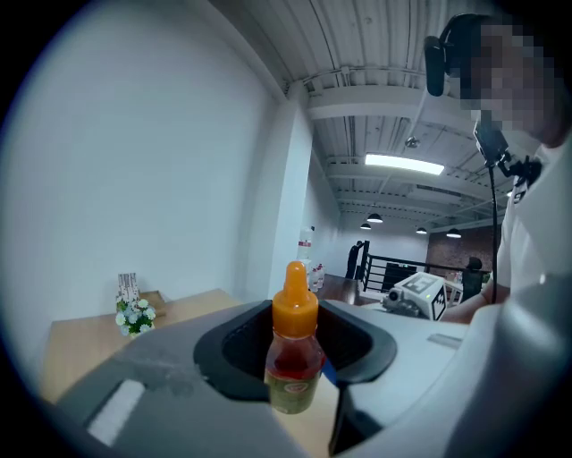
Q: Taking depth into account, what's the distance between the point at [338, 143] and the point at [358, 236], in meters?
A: 3.374
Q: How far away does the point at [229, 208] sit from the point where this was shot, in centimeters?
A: 92.7
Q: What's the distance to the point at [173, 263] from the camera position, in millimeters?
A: 599
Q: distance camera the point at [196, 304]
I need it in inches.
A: 23.9
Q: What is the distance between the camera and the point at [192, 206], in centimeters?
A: 67.9
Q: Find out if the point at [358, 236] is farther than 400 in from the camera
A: Nope
